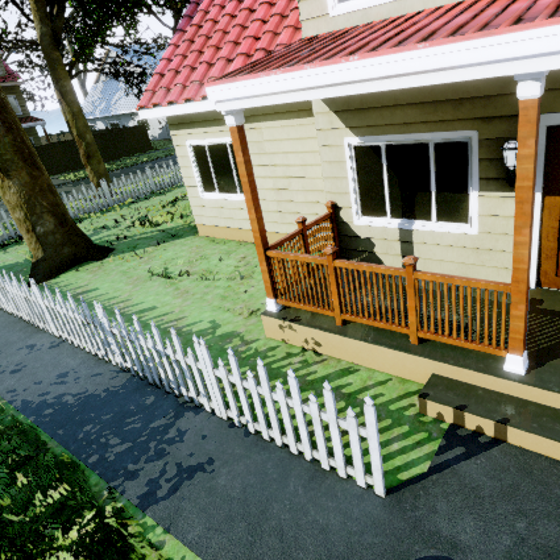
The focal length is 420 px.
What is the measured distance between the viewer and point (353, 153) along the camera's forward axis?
6322 mm

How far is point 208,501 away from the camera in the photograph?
13.6ft

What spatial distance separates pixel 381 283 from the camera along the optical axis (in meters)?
4.79

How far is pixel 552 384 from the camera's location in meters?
3.83

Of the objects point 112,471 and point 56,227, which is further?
point 56,227

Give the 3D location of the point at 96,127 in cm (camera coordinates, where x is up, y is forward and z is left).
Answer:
(1667, 4745, 1954)

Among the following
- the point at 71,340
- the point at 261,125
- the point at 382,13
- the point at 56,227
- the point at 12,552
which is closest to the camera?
the point at 12,552

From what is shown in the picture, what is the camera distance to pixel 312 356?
574 cm

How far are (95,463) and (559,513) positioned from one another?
4.56 m

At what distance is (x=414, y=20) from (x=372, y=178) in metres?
2.32

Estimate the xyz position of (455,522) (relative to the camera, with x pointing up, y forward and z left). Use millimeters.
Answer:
(-1986, 3396, -1452)

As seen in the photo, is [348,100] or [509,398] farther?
[348,100]

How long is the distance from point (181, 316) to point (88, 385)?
1.80 meters

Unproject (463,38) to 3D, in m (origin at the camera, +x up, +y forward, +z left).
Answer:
(1.81, 2.98, -1.38)

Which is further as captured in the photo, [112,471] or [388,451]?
[112,471]

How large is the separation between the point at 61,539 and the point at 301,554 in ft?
7.26

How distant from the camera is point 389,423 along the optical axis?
444cm

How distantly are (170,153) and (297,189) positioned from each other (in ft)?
88.8

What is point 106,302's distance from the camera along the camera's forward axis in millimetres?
8780

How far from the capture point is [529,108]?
304cm

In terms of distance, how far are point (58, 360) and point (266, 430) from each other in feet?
13.9

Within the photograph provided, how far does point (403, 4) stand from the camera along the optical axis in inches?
194

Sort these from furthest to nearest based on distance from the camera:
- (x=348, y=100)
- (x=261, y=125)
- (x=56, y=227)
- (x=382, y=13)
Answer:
(x=56, y=227), (x=261, y=125), (x=348, y=100), (x=382, y=13)
